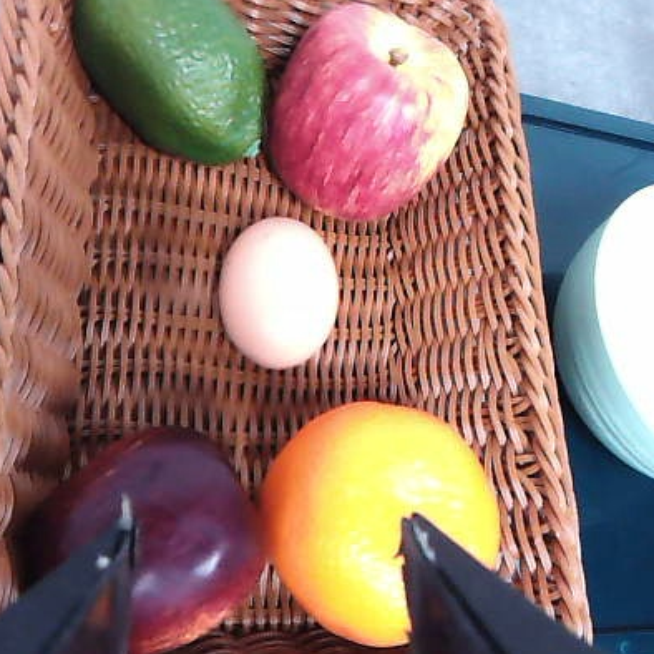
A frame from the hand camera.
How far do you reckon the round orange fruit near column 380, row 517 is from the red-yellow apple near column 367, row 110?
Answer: 13.8 centimeters
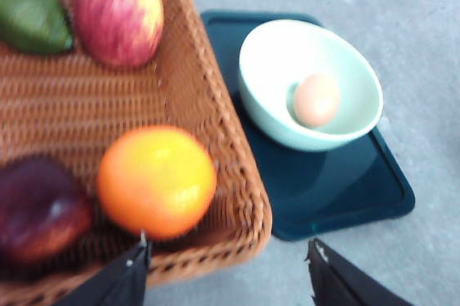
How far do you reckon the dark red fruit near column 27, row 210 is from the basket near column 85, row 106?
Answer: 13.2 centimeters
